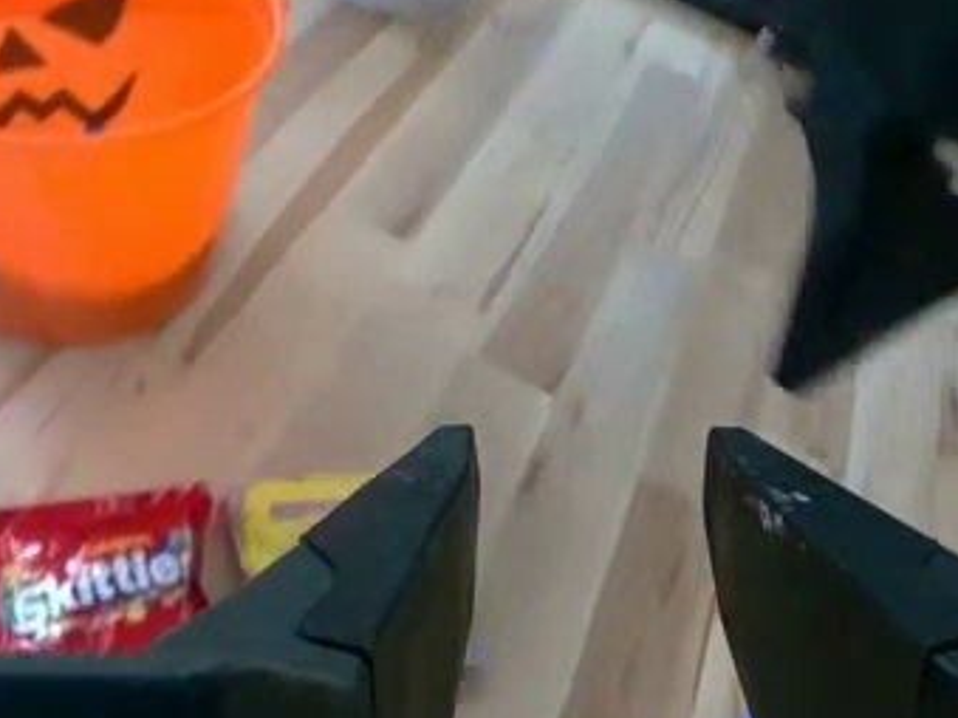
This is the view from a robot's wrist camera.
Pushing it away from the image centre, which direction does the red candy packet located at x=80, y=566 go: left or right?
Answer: Left.
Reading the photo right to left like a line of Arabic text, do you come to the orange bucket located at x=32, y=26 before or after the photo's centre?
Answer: After.
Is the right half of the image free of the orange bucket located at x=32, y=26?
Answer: Yes.
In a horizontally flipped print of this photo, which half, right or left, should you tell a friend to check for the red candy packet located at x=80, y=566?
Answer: Right.
